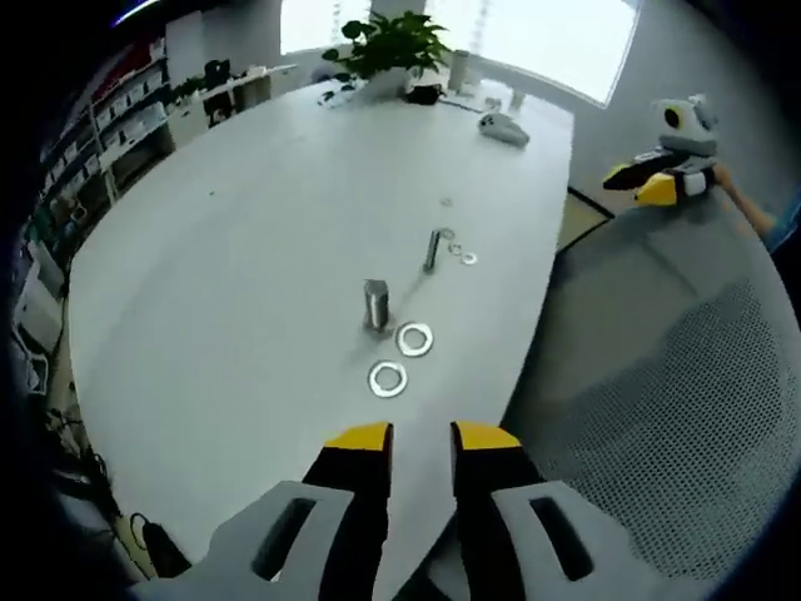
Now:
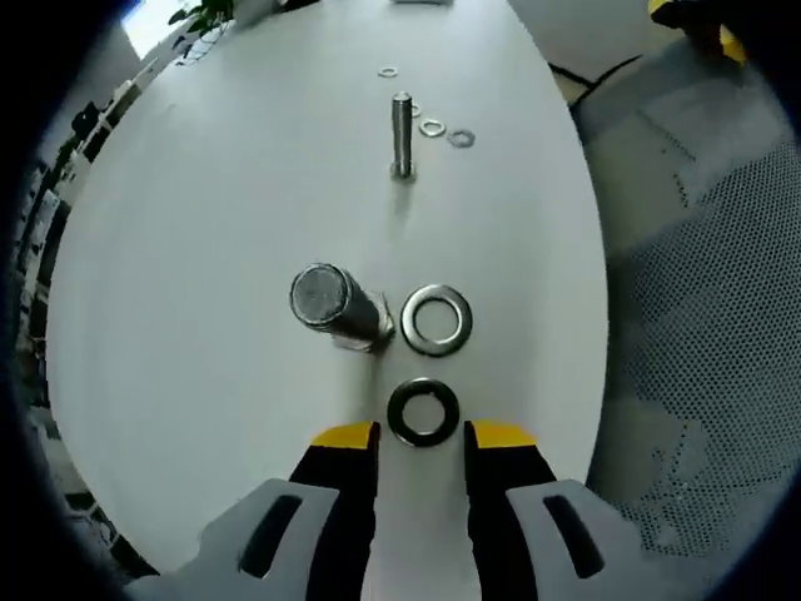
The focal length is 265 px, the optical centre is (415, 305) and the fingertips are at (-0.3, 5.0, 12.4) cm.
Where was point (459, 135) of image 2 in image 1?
[468, 257]
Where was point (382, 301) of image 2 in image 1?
[392, 318]
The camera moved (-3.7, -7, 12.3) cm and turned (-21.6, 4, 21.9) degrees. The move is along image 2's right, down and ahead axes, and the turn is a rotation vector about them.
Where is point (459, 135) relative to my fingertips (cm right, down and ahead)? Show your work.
In image 1: (468, 257)
Lens distortion: too large to triangulate
Depth by eye ≈ 16.7 cm
Right of the camera ≈ 3.3 cm
Down from the camera ≈ -12.7 cm
Offset = (right, down, depth) − fingertips = (3.3, -12.7, 16.7) − (-0.3, 5.0, 12.4) = (3.6, -17.7, 4.3) cm
Between the fingers? no
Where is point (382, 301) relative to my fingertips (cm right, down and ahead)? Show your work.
In image 1: (392, 318)
Lens distortion: small
With the camera's turn undone = (392, 318) rotated by (21.6, -4, -21.9) degrees = (359, 229)
Parallax in y = 229 − 301 = -72 px
Pixels from centre = 229 − 305 = -76 px
Depth = (focal length × move down − pixels from centre × move ahead) ÷ parallax = (265 × (-7) − (-76) × 12.3) ÷ (-72) = (-1855 − (-934.8)) ÷ (-72) = -920.2 ÷ (-72) = 12.8 cm
Right of the camera = (x − centre x) × depth ÷ focal length = (382 − 415) × 12.8 ÷ 265 = -1.6 cm
Down from the camera = (y − centre y) × depth ÷ focal length = (301 − 305) × 12.8 ÷ 265 = -0.2 cm
Offset = (right, down, depth) − fingertips = (-1.6, -0.2, 12.8) − (-0.3, 5.0, 12.4) = (-1.3, -5.2, 0.4) cm
Between the fingers? no
